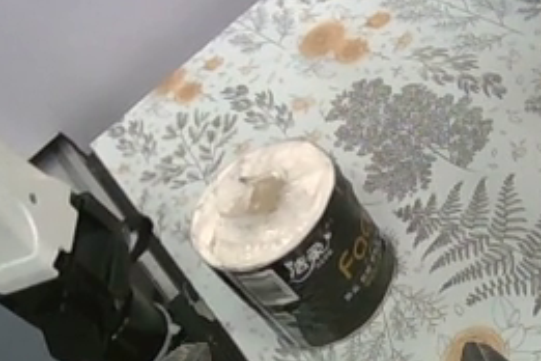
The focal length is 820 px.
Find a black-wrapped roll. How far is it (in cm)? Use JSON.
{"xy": [282, 225], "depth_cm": 48.4}
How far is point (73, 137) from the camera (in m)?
0.831
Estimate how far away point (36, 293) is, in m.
0.495
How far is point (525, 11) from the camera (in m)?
0.651
